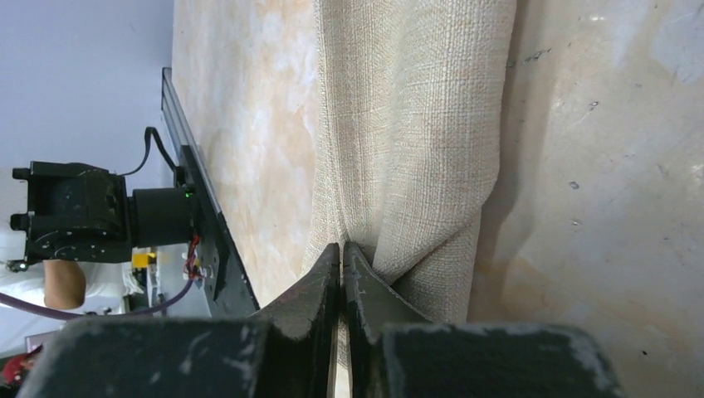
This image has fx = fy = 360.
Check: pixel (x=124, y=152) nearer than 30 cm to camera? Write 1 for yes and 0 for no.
0
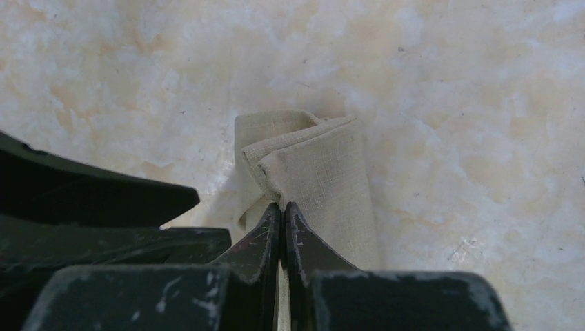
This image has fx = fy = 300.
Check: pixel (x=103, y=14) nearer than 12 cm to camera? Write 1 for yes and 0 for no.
0
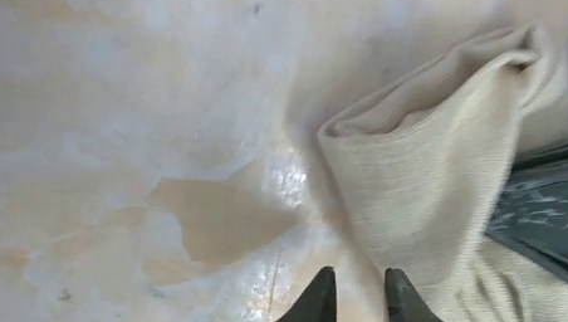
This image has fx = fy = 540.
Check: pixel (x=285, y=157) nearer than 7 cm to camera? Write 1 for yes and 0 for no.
0
